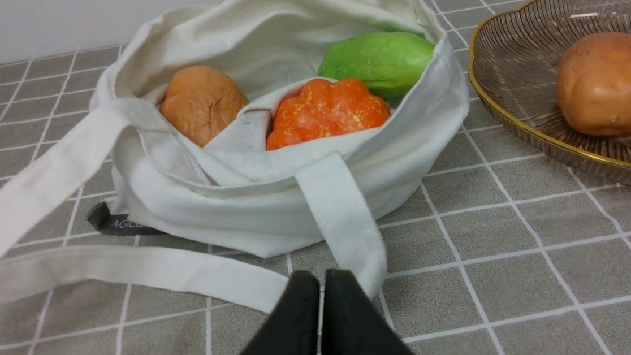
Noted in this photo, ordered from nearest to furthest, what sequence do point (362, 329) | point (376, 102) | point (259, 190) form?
1. point (362, 329)
2. point (259, 190)
3. point (376, 102)

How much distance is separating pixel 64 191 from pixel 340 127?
149 mm

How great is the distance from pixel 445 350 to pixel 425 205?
101 mm

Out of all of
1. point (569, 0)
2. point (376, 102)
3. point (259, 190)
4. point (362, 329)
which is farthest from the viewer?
point (569, 0)

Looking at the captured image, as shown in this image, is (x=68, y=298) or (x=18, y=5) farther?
(x=18, y=5)

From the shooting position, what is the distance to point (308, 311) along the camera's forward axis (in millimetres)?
94

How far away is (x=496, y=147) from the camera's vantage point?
0.366 metres

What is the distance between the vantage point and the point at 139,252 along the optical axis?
0.300 metres

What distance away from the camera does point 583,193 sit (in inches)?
12.86

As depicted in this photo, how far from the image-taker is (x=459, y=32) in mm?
484

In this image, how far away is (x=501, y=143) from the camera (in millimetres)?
369

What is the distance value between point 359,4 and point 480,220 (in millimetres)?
157

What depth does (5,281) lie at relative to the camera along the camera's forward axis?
0.277 m

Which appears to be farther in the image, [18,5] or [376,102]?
[18,5]

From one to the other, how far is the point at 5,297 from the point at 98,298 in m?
0.048

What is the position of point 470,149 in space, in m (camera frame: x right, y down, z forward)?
(0.110, -0.020, 0.365)

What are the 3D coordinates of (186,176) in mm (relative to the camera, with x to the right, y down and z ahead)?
(-64, 0, 253)

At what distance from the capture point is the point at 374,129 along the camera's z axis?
0.265 metres

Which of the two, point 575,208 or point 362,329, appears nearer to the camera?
point 362,329

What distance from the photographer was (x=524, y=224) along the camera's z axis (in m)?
0.310

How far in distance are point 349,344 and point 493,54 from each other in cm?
37.9

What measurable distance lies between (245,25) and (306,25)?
42 mm

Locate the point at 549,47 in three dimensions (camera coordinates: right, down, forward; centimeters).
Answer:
(19.4, -10.8, 42.9)
